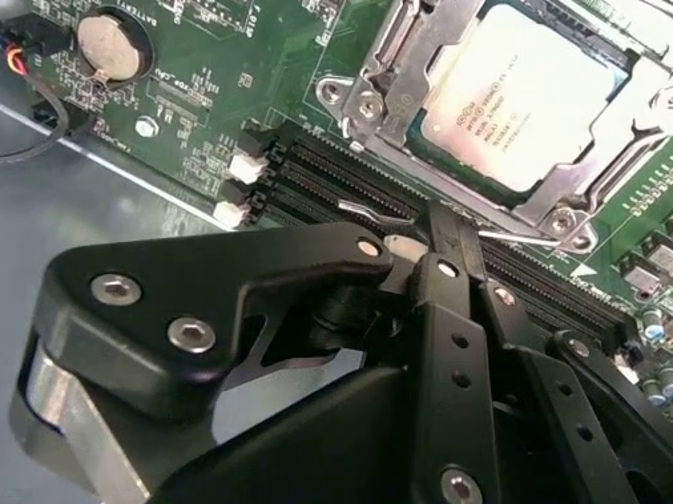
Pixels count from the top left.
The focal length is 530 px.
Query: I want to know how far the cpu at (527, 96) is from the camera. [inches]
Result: 5.6 in
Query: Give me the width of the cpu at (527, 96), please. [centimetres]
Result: 4.5 cm
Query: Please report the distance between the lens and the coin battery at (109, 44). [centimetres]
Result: 16.0 cm
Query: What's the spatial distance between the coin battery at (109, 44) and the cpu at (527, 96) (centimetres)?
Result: 12.7 cm
